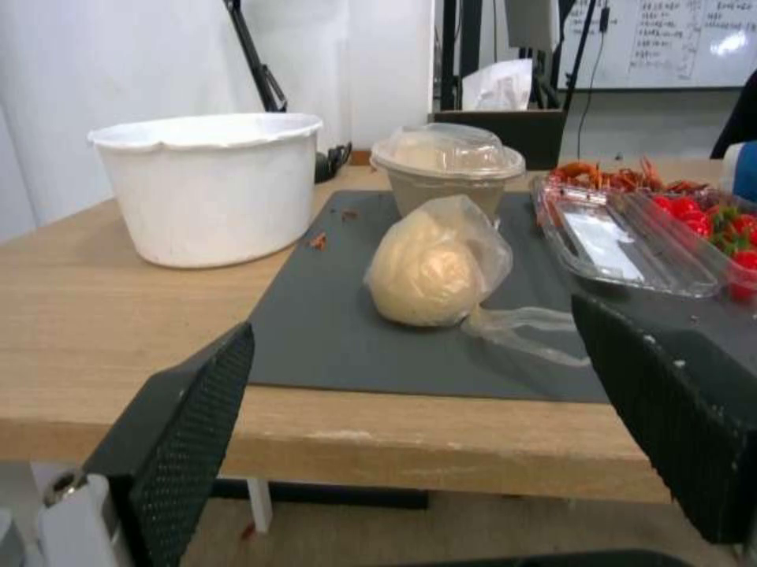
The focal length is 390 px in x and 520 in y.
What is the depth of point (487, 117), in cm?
65.3
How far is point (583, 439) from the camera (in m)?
0.187
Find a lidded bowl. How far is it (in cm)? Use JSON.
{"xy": [446, 168], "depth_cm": 35.2}
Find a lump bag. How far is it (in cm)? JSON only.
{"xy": [430, 272], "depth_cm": 25.1}
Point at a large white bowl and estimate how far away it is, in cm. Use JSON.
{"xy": [210, 186], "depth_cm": 33.1}
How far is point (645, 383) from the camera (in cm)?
8.5
